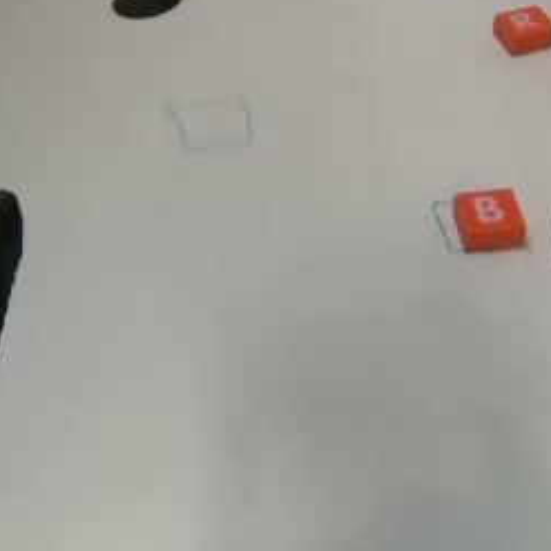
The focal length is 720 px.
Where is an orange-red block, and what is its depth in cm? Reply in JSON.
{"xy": [482, 210], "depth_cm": 37.1}
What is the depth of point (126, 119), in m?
0.485
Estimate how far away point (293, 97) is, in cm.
47.6
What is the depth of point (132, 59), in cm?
53.2
